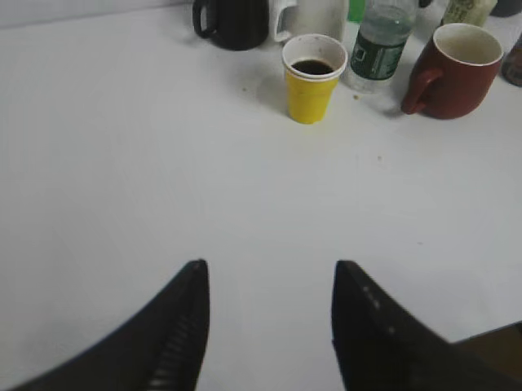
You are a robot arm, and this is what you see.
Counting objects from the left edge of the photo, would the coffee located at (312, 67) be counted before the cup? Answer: yes
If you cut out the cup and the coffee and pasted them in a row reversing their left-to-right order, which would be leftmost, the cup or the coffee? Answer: the cup
